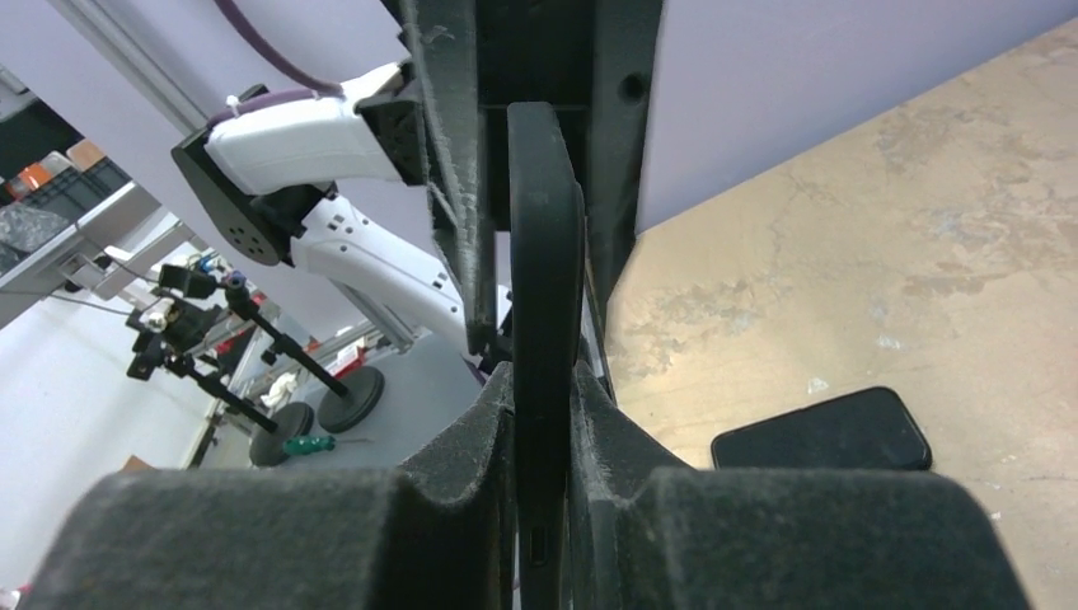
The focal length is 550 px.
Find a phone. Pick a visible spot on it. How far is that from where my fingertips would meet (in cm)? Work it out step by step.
Where the fingertips would meet: at (543, 370), depth ≈ 15.0 cm
Phone: at (547, 254), depth ≈ 9.6 cm
Ahead = object depth - fingertip depth = 9.6 - 15.0 = -5.4 cm
Right of the fingertips ≈ 0.1 cm
Down from the fingertips ≈ -2.5 cm
Distance = sqrt(ahead^2 + right^2 + down^2) = sqrt((-5.4)^2 + 0.1^2 + (-2.5)^2) = 6.0 cm
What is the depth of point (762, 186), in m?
0.695
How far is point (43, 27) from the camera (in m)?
0.652
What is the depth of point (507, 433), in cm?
10.0
